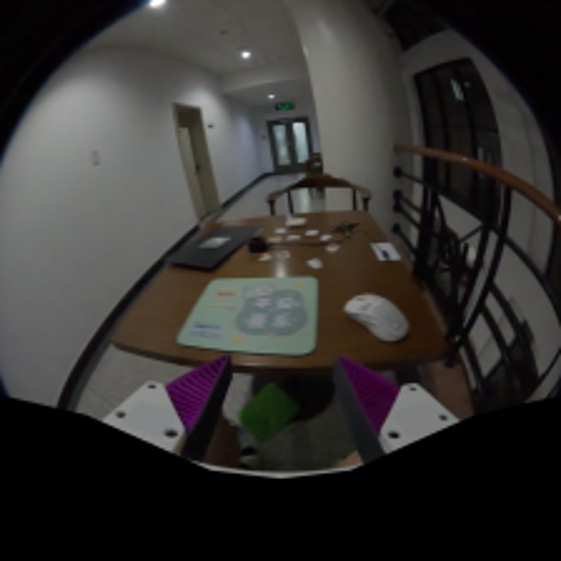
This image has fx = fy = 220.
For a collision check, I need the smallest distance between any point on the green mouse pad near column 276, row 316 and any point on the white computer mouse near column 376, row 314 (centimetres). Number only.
5

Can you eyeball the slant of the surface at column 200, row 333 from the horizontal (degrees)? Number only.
1

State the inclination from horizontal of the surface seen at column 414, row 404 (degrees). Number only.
29

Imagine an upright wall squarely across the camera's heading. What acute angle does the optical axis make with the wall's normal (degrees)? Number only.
34

